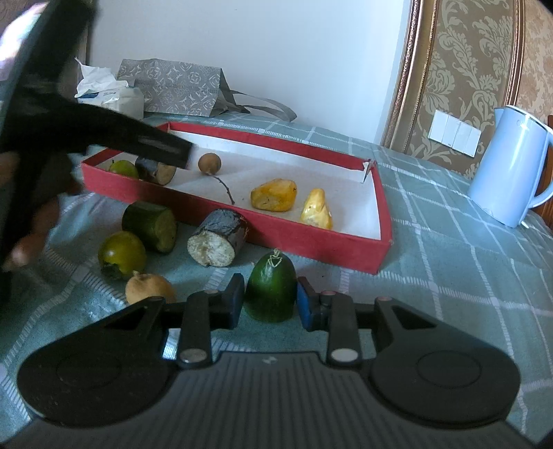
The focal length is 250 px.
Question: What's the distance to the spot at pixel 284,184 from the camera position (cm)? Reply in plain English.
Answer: Its depth is about 25.6 cm.

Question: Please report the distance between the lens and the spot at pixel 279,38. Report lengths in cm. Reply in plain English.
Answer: Approximately 66.9 cm.

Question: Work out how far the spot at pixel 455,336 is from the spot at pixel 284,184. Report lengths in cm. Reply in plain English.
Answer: Somewhere around 21.6 cm.

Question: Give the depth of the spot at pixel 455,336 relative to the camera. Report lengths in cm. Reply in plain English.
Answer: About 5.4 cm from the camera.

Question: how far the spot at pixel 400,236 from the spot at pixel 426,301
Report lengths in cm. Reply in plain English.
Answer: Roughly 9.5 cm.

